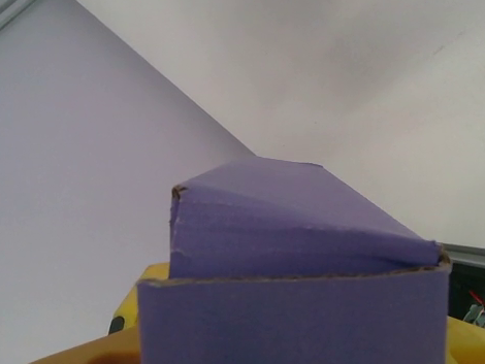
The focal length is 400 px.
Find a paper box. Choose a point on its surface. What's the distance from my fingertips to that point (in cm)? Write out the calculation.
Where the fingertips would meet: at (300, 328), depth ~ 9.4 cm
Paper box: at (297, 312), depth ~ 5.0 cm
Forward = object depth - fingertip depth = 5.0 - 9.4 = -4.4 cm
Right of the fingertips ~ -0.1 cm
Down from the fingertips ~ -1.9 cm
Straight-line distance = sqrt(forward**2 + right**2 + down**2) = sqrt((-4.4)**2 + (-0.1)**2 + (-1.9)**2) = 4.8 cm
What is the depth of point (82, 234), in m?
0.71
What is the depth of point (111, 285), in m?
0.72
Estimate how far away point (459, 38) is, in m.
0.21
